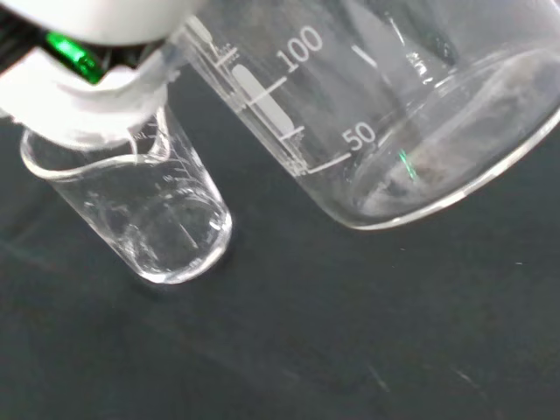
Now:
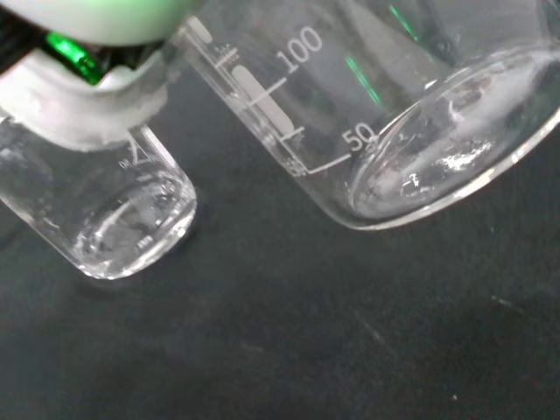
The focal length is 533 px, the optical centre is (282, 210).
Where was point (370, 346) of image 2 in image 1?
[377, 391]
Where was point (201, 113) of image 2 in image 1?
[224, 121]
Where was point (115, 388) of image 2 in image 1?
[182, 384]
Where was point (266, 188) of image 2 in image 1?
[292, 228]
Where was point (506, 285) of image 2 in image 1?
[468, 364]
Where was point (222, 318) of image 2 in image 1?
[264, 343]
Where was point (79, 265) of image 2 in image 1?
[135, 268]
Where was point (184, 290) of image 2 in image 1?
[229, 309]
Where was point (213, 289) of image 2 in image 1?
[254, 314]
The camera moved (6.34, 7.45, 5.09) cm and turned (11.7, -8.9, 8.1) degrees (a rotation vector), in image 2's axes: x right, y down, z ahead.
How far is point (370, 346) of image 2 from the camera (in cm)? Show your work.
In image 1: (377, 391)
Lens distortion: small
Corrected for the turn = (377, 391) rotated by (-11.7, 8.9, -8.1) degrees = (517, 511)
Parallax in y = 511 − 346 = 165 px
Pixels from centre = 511 − 210 = 301 px
Depth = (focal length × move down − pixels from centre × move ahead) ÷ parallax = (533 × 7.45 − 301 × 5.09) ÷ 165 = (3970.85 − 1532.09) ÷ 165 = 2438.76 ÷ 165 = 14.8 cm
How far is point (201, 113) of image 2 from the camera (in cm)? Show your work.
In image 1: (224, 121)
Lens distortion: small
Corrected for the turn = (224, 121) rotated by (-11.7, 8.9, -8.1) degrees = (303, 234)
Parallax in y = 234 − 113 = 121 px
Pixels from centre = 234 − 210 = 24 px
Depth = (focal length × move down − pixels from centre × move ahead) ÷ parallax = (533 × 7.45 − 24 × 5.09) ÷ 121 = (3970.85 − 122.16) ÷ 121 = 3848.69 ÷ 121 = 31.8 cm
